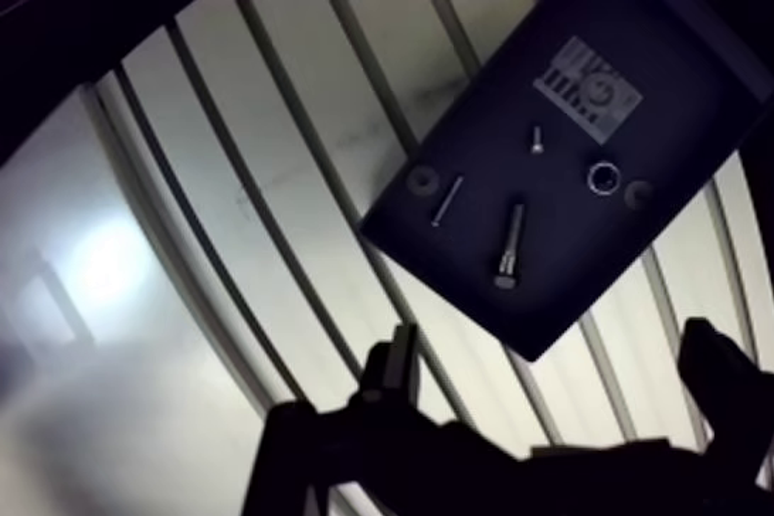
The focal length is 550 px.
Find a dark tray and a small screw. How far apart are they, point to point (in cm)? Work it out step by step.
Dark tray: pixel (642, 90), depth: about 27.0 cm
Small screw: pixel (537, 149), depth: about 28.0 cm
Gap in the image plane: about 6.7 cm
Depth gap = 28.0 - 27.0 = 1.0 cm
Distance = sqrt(gap in the image plane^2 + depth gap^2) = sqrt(6.7^2 + 1.0^2) = 6.8 cm
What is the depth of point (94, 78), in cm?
29.1
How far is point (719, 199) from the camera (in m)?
0.298
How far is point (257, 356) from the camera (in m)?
0.358
